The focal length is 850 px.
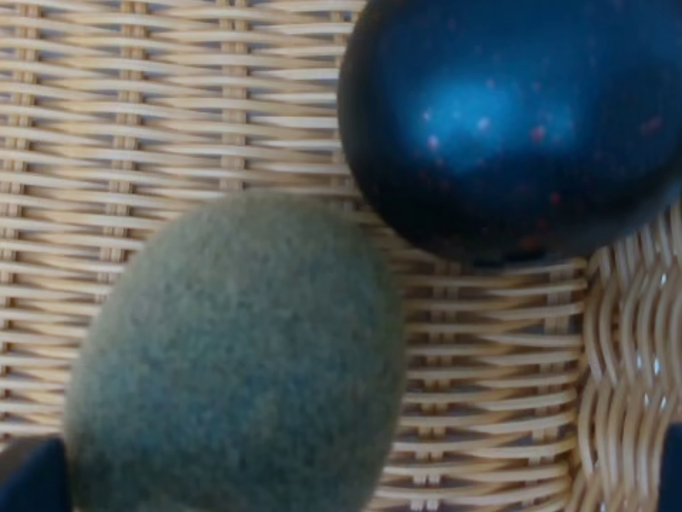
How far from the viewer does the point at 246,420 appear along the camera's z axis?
0.385ft

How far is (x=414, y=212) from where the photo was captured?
0.149 metres

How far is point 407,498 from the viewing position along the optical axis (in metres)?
0.189

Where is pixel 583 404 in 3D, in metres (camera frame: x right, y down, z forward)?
(0.052, 0.032, 0.187)

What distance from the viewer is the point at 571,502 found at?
0.617 feet

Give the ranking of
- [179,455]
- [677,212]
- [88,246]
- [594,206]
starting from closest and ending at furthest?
[179,455]
[594,206]
[677,212]
[88,246]

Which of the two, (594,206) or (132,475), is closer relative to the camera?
(132,475)

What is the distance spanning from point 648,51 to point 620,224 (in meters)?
0.028

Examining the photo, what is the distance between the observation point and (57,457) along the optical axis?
120mm

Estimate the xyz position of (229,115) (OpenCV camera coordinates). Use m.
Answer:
(-0.025, -0.031, 0.191)

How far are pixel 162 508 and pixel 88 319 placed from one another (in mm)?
88

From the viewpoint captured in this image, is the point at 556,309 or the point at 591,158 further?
the point at 556,309

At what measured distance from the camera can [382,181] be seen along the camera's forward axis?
15.0 centimetres

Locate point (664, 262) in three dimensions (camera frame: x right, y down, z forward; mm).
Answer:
(63, 1, 169)

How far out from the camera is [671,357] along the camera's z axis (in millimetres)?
165

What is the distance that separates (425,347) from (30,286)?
9.1 centimetres

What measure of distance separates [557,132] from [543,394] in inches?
2.95

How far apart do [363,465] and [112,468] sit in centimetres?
3.6

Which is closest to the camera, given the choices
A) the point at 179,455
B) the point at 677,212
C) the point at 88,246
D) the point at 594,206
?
the point at 179,455

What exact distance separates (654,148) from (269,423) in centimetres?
7.4

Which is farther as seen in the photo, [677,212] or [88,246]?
[88,246]

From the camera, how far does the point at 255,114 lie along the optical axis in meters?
0.192

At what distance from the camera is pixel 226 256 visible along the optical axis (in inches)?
5.06
